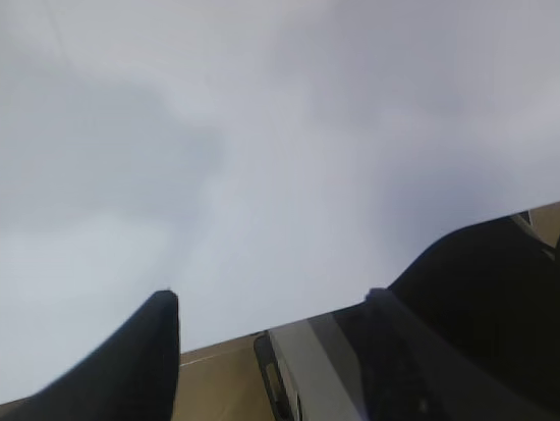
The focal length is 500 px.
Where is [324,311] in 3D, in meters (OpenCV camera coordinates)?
(0.022, 0.051, 0.257)

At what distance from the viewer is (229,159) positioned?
235 mm

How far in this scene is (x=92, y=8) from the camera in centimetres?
21.2

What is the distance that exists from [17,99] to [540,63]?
0.244 m

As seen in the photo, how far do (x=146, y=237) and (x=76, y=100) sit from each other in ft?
0.227

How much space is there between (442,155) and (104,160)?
162 millimetres

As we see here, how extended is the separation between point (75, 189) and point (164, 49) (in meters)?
0.075

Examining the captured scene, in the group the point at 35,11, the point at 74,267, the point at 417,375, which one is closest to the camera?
the point at 417,375

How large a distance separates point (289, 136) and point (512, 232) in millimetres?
148

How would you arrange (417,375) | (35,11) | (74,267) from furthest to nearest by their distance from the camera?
(74,267), (35,11), (417,375)

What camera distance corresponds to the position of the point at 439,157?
0.820 feet

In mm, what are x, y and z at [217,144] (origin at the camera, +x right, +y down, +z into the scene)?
(-29, -31, 232)

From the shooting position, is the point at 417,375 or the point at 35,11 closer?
the point at 417,375

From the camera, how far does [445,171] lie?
0.252 metres

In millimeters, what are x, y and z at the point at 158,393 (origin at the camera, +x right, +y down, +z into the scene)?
(-24, 36, 99)

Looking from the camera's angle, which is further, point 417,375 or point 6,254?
point 6,254

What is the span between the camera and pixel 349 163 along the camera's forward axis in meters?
0.244

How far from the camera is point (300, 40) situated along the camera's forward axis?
22.8 cm

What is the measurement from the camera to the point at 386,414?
0.104 meters

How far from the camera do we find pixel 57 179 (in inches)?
8.85

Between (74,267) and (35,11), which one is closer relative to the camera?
(35,11)

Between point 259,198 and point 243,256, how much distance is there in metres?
0.030

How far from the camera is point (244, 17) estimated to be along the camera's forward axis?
22.3 cm
